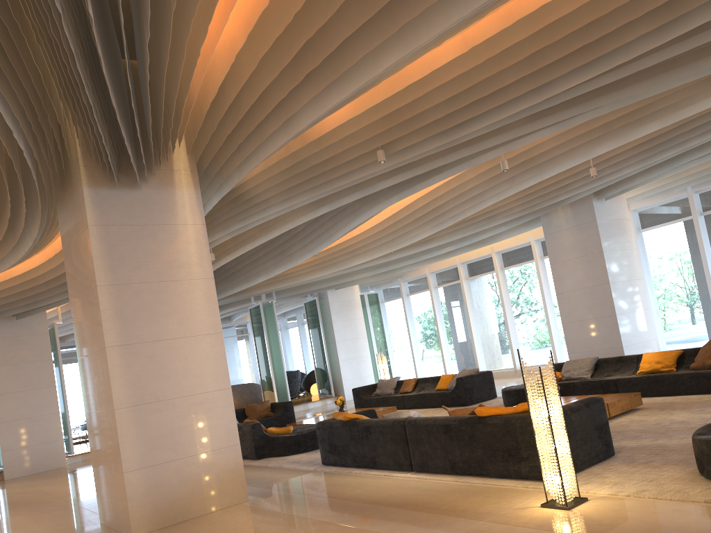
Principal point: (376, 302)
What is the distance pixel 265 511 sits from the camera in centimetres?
609

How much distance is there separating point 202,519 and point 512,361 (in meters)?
12.1

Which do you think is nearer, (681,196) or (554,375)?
(554,375)

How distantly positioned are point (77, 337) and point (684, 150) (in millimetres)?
8735

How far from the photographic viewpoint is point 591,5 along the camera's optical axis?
510 cm

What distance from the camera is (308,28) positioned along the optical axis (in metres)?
4.59

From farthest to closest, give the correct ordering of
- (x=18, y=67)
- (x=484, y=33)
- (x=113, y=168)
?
(x=113, y=168) > (x=484, y=33) > (x=18, y=67)

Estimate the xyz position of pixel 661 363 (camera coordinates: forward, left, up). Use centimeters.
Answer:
(915, -423, -91)

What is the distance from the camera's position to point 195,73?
566 centimetres

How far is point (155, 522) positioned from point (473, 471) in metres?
3.19

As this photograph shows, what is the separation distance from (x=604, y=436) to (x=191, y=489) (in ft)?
13.6

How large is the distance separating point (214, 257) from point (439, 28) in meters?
7.77

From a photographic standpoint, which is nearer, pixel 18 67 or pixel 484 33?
pixel 18 67

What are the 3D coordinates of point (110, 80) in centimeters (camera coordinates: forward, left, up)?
(458, 198, 165)

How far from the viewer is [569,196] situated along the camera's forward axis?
11.1 metres

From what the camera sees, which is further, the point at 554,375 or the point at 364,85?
the point at 364,85

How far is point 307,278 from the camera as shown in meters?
16.0

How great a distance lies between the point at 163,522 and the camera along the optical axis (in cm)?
618

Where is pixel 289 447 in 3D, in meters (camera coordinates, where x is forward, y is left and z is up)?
(9.50, 1.34, -2.25)

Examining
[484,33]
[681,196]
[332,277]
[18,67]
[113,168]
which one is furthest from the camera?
[332,277]

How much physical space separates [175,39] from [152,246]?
235cm

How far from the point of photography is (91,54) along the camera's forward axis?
15.0 ft

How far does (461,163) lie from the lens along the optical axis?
8.07m
